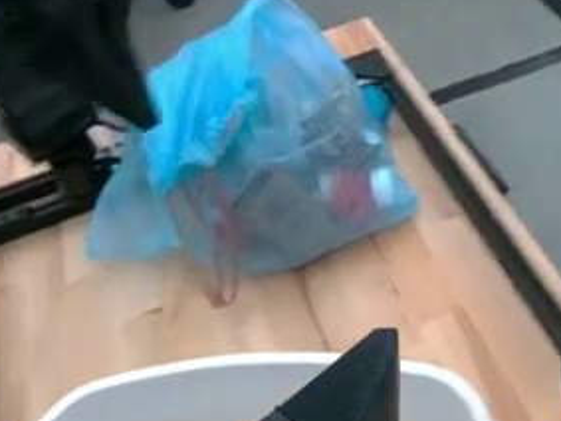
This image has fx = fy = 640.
Seen from the camera, the spot at pixel (x=520, y=372) lies at a depth of 52 centimeters.
Seen from the camera, the spot at pixel (x=161, y=48) lies at a depth of 249 centimeters.
From the viewpoint of this photo, the spot at pixel (x=280, y=229) is 64 centimeters away.
For the spot at pixel (x=490, y=132) versus the spot at pixel (x=464, y=350), closer to the camera is the spot at pixel (x=464, y=350).
